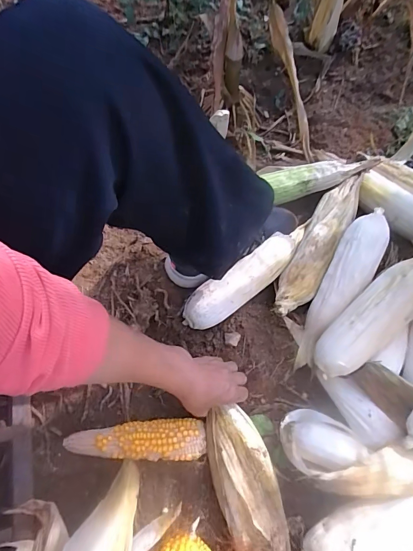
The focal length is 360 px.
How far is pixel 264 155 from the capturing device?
0.76m

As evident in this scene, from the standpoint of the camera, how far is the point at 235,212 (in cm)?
44.1

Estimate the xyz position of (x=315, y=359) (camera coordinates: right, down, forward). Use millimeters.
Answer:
(166, 127, 548)

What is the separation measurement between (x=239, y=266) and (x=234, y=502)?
0.33m

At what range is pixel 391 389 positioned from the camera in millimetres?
545

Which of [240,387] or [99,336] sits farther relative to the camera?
[240,387]

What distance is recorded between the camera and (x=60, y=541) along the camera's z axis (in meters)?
0.48

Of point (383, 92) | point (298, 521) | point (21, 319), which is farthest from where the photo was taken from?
point (383, 92)

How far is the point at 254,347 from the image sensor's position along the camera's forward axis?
1.969 ft

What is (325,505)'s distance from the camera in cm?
52.4

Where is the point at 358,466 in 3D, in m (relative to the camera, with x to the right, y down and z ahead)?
(0.207, 0.259, 0.492)

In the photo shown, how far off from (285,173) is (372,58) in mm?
465

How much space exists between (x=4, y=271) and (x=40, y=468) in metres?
0.44

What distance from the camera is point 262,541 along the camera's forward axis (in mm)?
469

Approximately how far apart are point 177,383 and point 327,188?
459 mm

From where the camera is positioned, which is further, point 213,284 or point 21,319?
point 213,284

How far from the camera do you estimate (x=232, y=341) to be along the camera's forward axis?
0.58 meters

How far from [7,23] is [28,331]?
0.642 ft

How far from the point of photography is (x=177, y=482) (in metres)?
0.55

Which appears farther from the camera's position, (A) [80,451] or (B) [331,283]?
(B) [331,283]

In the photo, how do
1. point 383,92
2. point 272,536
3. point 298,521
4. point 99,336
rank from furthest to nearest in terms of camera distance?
point 383,92 > point 298,521 > point 272,536 > point 99,336

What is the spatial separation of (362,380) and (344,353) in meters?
0.06

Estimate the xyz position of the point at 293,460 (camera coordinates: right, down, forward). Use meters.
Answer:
(0.129, 0.273, 0.535)
